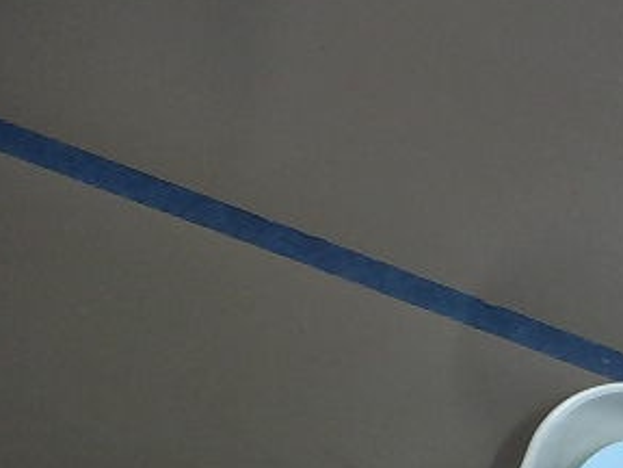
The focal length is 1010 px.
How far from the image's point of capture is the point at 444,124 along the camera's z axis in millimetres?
343

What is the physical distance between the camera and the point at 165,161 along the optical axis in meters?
0.337

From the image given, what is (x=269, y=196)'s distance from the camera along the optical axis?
1.110 feet

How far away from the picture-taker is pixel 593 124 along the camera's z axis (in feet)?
1.135

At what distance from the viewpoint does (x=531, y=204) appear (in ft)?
1.127

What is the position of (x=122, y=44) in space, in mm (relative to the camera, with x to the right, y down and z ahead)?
(-62, -62, 337)

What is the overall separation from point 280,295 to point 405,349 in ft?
0.152

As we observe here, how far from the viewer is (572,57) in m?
0.346

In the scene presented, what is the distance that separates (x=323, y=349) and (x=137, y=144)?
0.300 feet

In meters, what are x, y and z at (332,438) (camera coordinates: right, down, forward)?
(0.007, 0.069, 0.336)

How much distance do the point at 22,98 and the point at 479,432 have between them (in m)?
0.187

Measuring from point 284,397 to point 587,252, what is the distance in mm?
115

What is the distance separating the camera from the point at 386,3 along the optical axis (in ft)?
1.126

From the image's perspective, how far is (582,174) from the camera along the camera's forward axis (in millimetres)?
345

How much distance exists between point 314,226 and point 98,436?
0.100m

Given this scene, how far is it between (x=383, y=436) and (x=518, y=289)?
2.68 inches

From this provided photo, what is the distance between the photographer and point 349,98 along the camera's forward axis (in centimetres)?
34.1

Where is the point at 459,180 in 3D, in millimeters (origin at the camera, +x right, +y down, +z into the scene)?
(50, -18, 342)
